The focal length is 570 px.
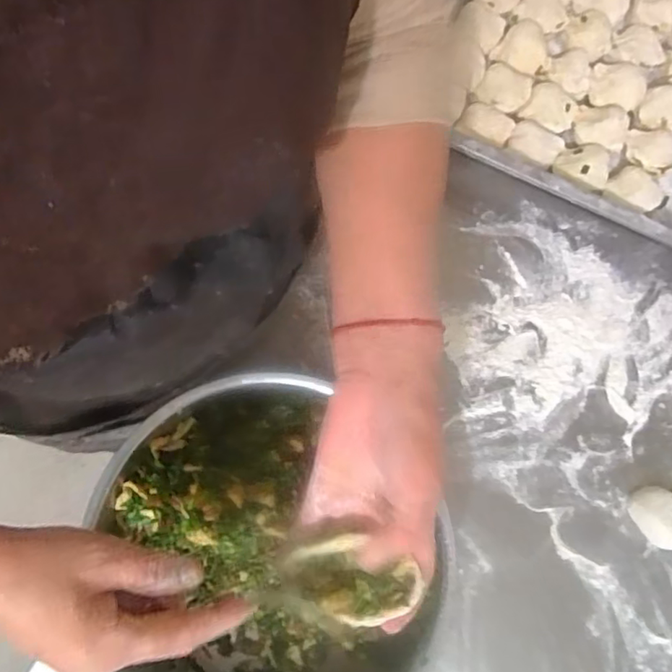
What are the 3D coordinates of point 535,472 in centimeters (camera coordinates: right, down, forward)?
(16.5, 11.8, 49.7)

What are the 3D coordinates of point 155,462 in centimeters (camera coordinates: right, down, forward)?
(-13.4, 9.3, 40.7)

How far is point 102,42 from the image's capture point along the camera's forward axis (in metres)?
0.166

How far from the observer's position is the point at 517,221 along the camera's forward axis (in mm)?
550

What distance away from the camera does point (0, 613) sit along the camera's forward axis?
0.245 metres

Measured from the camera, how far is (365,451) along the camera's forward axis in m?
0.314

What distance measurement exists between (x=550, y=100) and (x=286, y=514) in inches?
17.12

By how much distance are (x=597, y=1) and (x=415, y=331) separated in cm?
46.1

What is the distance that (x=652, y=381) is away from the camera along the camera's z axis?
0.525m

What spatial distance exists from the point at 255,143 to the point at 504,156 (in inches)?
13.09

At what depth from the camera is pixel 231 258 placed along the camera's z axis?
1.026ft

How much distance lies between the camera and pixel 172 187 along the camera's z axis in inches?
8.31

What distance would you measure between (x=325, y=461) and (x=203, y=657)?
0.225 m

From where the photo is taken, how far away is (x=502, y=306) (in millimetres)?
528

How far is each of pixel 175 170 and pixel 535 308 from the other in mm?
396

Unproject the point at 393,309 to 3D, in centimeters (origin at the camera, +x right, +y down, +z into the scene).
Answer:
(2.9, -1.3, 31.5)

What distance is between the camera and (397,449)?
297 mm
